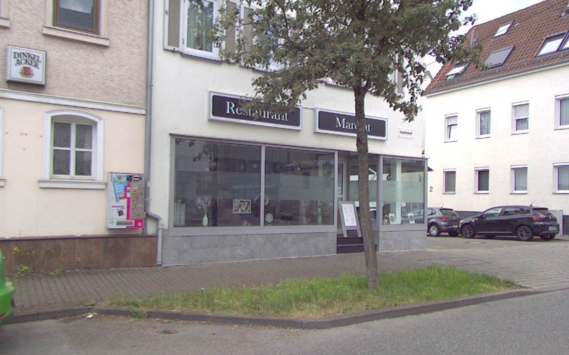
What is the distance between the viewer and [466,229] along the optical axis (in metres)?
20.4

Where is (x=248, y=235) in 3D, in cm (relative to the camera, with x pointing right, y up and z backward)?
(-81, -128, -997)

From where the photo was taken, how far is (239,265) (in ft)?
28.9

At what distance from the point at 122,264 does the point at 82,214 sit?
117 centimetres

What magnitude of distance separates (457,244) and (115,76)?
11.7 metres

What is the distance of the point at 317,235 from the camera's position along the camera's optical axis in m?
11.0

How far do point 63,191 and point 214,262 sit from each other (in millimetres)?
3257

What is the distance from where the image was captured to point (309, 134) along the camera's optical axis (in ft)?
36.5

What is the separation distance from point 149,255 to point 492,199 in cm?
1997

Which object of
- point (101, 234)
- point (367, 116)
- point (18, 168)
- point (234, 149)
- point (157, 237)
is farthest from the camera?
point (234, 149)

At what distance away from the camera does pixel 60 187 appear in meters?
7.87

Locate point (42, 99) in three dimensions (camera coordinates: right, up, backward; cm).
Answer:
(-437, 135, -774)

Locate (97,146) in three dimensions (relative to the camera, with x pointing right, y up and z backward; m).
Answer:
(-3.57, 0.57, -8.24)

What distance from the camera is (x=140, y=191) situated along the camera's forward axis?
8419 millimetres

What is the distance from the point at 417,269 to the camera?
331 inches

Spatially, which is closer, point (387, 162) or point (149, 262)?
point (149, 262)

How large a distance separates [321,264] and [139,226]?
388 centimetres

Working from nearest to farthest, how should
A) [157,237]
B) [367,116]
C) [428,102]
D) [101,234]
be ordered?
[101,234] → [157,237] → [367,116] → [428,102]

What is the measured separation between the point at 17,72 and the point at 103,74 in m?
1.48

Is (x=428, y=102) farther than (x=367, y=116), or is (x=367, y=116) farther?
(x=428, y=102)

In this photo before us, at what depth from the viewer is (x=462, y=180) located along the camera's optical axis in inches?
980

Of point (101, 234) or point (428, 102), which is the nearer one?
point (101, 234)

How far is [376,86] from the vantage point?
6857mm
